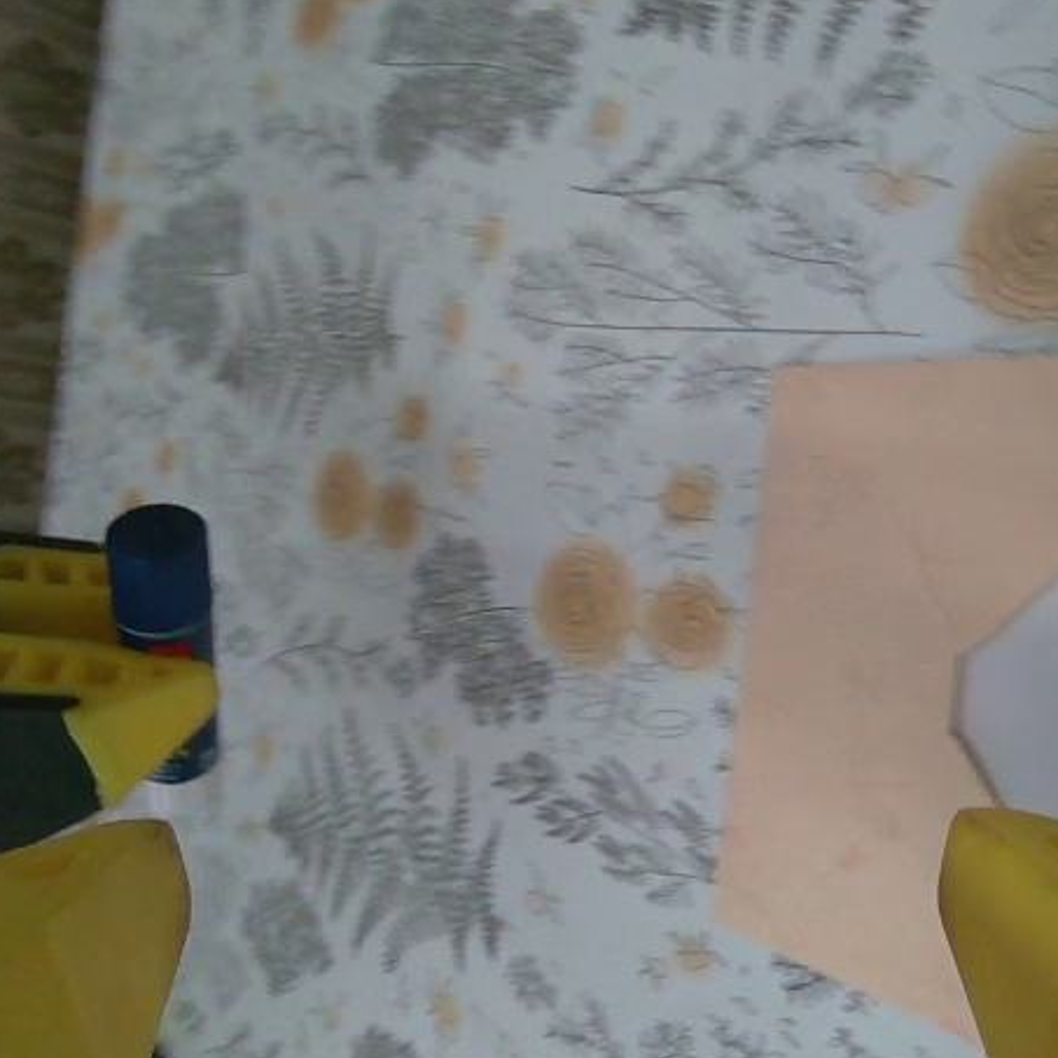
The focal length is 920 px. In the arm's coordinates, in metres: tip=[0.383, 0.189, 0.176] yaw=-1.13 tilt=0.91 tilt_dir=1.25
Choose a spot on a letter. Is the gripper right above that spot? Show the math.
Letter: pixel (1049, 699)
Where the gripper would land: (1027, 725)
Error right in the picture ≈ 0.005 m
Error up in the picture ≈ 0.006 m
Picture right, in the arm's axes = (cos(yaw), sin(yaw)) = (cos(-1.13), sin(-1.13)) = (0.427, -0.904)
Picture up, in the arm's axes = (-sin(yaw), cos(yaw)) = (0.904, 0.427)
Move = error right × picture right + error up × picture up = 0.005 × (0.427, -0.904) + 0.006 × (0.904, 0.427) = (0.008, -0.002) m
New position = tip + move = (0.383, 0.189) + (0.008, -0.002) = (0.391, 0.187) m
Length of the move = √(0.008² + (-0.002)²) = 0.008 m
Lined up (within 0.02 m)? 0.008 < 0.02, so yes
